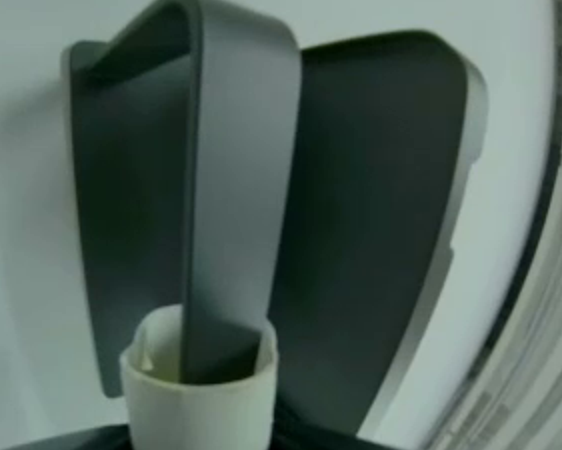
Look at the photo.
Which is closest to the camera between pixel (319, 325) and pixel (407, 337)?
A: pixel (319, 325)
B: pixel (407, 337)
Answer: B
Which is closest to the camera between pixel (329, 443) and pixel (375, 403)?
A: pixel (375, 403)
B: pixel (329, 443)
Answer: B
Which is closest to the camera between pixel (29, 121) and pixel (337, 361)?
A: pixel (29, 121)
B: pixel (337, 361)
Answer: A
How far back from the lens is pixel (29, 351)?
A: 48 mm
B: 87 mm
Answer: B
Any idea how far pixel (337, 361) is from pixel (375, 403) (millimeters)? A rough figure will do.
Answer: 20 mm
